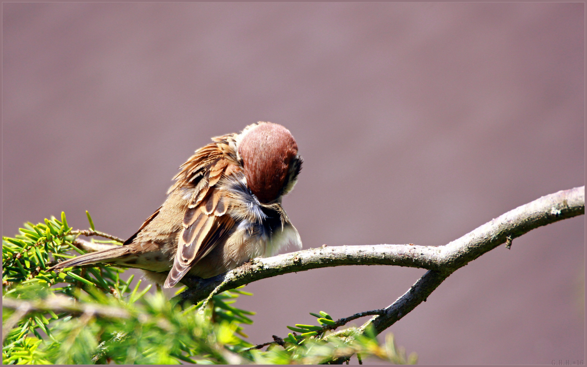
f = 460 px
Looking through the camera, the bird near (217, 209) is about 19.1 centimetres away.
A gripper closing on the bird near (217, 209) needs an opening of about 5.0 centimetres.
